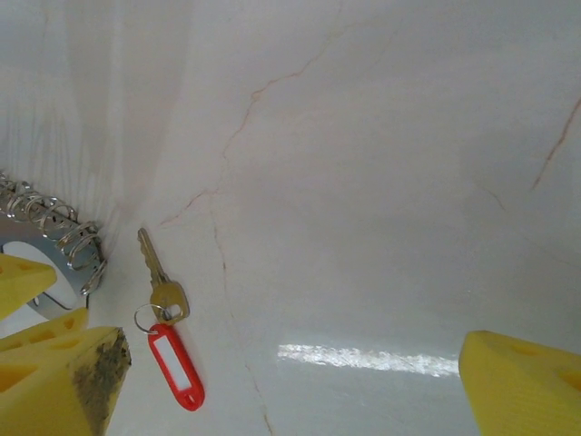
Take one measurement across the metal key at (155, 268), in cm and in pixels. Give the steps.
Real size ≈ 5.3 cm
Opposite edges: (139, 228), (176, 321)
Apparent size = √((176 - 139)² + (321 - 228)²) = 100 px
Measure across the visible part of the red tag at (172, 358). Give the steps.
Real size ≈ 4.8 cm
Opposite edges: (155, 324), (197, 408)
Apparent size = √((197 - 155)² + (408 - 324)²) = 94 px
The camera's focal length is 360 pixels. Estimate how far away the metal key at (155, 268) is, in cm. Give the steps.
Depth = focal length × real size / apparent size = 360 × 5.3 / 100 = 19.1 cm
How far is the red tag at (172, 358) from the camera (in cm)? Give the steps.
Depth = focal length × real size / apparent size = 360 × 4.8 / 94 = 18.4 cm
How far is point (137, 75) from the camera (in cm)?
17.8
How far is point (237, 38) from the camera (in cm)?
14.6
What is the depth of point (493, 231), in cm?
10.9
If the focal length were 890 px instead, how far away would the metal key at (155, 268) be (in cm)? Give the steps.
Depth = focal length × real size / apparent size = 890 × 5.3 / 100 = 47.2 cm
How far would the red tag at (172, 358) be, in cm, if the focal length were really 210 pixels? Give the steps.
Depth = focal length × real size / apparent size = 210 × 4.8 / 94 = 10.7 cm
